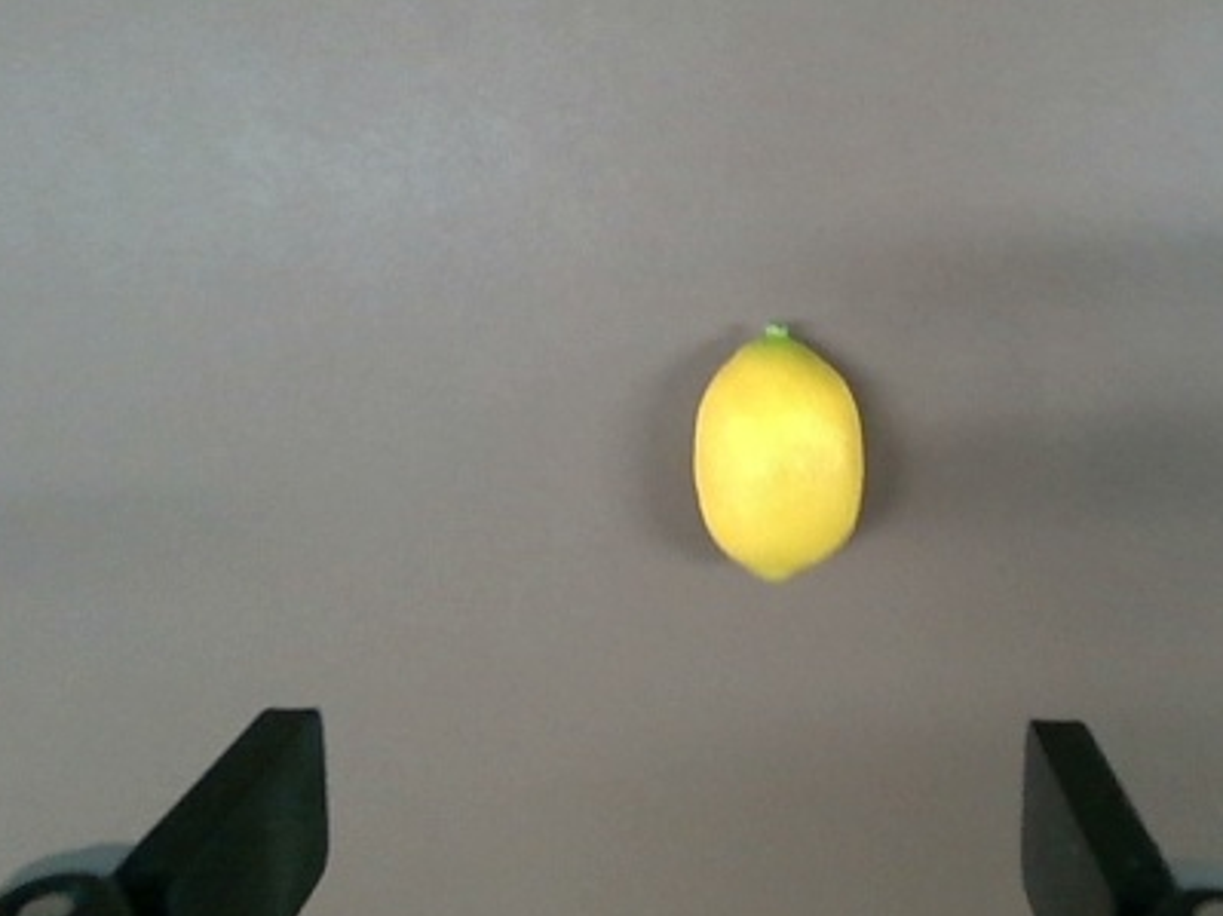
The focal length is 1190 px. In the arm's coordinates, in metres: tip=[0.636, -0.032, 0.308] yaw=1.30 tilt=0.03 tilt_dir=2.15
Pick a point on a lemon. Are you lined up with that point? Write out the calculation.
Lemon: at (780, 439)
Spot straight below the gripper: (708, 453)
Offset right in the image ~ 0.025 m
Offset up in the image ~ 0.006 m
Image right, in the arm's axes = (cos(yaw), sin(yaw)) = (cos(1.30), sin(1.30)) = (0.267, 0.964)
Image up, in the arm's axes = (-sin(yaw), cos(yaw)) = (-0.964, 0.267)
Move = offset right * image right + offset up * image up = 0.025 * (0.267, 0.964) + 0.006 * (-0.964, 0.267) = (0.001, 0.026) m
Target = tip + move = (0.636, -0.032) + (0.001, 0.026) = (0.637, -0.006) m
Distance to move = sqrt(0.001**2 + 0.026**2) = 0.026 m
Lined up (within 0.02 m)? 0.026 >= 0.02, so no
